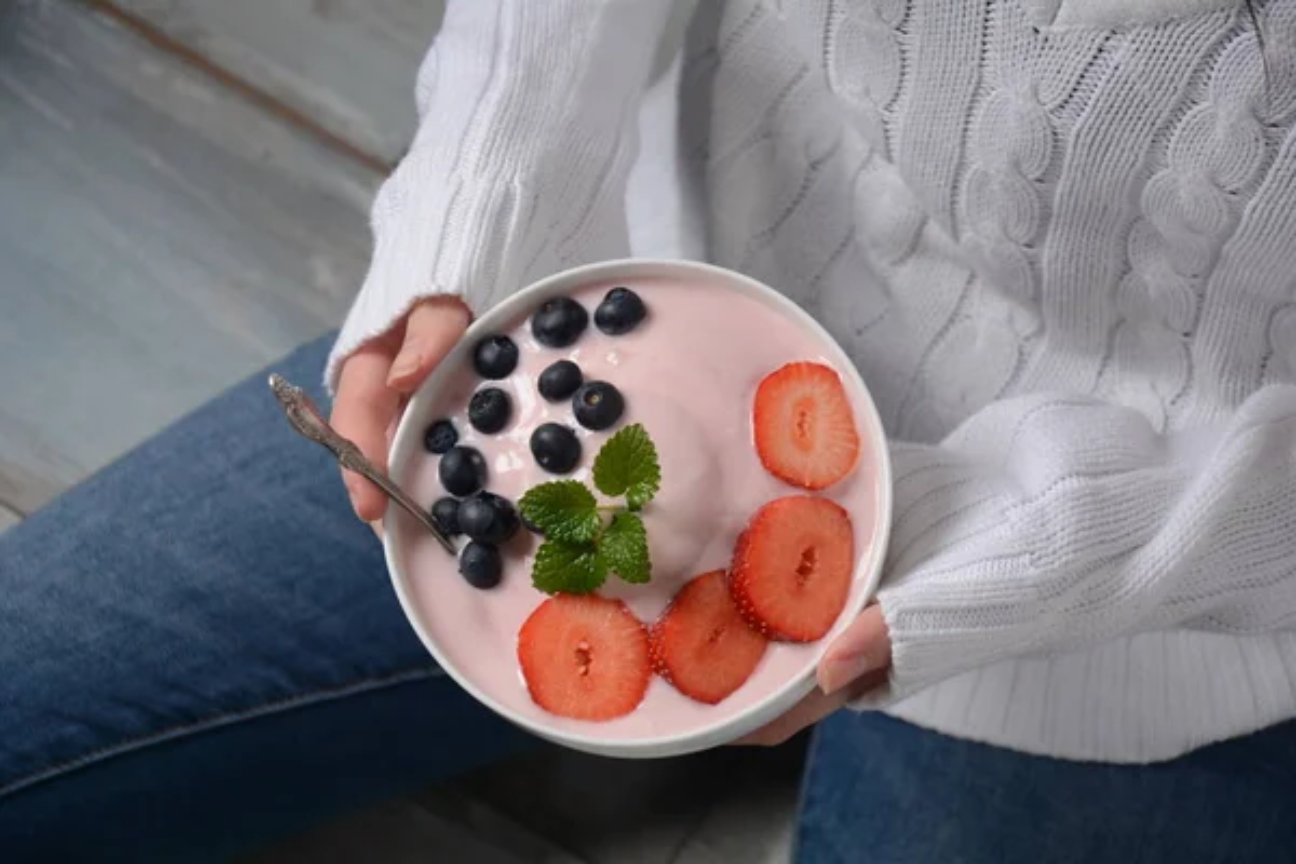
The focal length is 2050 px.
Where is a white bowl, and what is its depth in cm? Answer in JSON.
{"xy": [513, 316], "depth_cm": 62.5}
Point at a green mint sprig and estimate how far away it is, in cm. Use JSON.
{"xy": [592, 523], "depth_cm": 57.3}
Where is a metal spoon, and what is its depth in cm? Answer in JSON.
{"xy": [346, 452], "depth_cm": 59.4}
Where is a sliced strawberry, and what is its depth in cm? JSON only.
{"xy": [793, 567], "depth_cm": 58.3}
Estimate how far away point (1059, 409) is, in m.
0.678
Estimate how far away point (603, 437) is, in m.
0.593
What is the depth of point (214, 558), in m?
0.826
